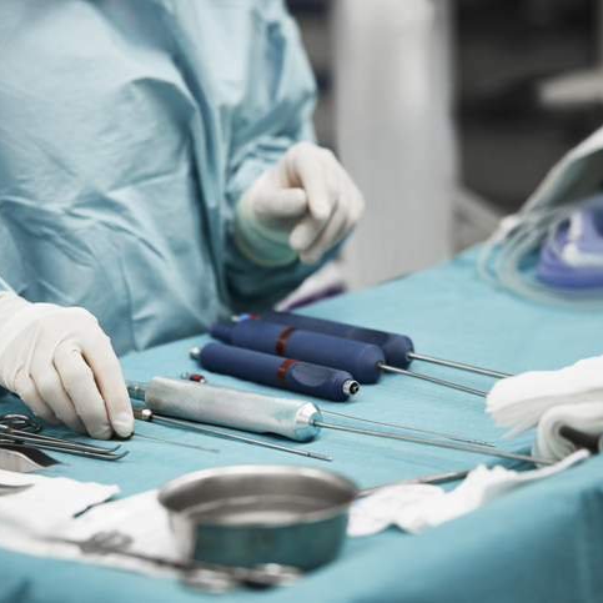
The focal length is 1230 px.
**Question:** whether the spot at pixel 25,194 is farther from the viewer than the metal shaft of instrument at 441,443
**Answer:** Yes

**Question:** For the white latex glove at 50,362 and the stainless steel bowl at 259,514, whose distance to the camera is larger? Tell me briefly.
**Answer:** That would be the white latex glove.

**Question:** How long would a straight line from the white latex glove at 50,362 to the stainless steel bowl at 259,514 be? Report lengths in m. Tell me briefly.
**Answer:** It comes to 0.306 m.

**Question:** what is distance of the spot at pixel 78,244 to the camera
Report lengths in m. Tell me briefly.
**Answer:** Close to 1.288 m.

